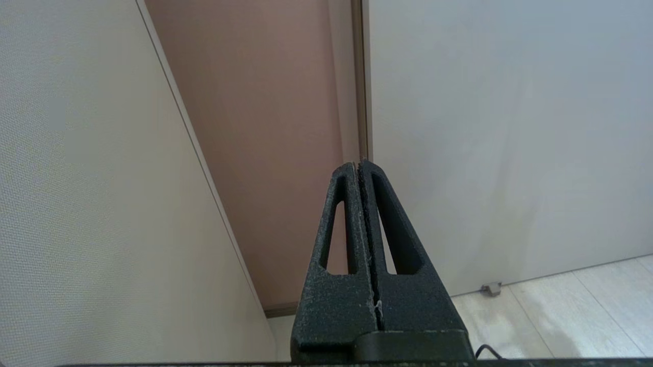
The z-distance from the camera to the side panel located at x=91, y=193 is 29.1 centimetres.
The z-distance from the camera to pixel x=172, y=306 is 40.0 centimetres.
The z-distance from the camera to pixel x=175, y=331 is 39.8 centimetres.
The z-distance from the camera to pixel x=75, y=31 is 30.1 centimetres.
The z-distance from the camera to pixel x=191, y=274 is 46.4 centimetres.
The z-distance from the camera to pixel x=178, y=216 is 45.0 centimetres.
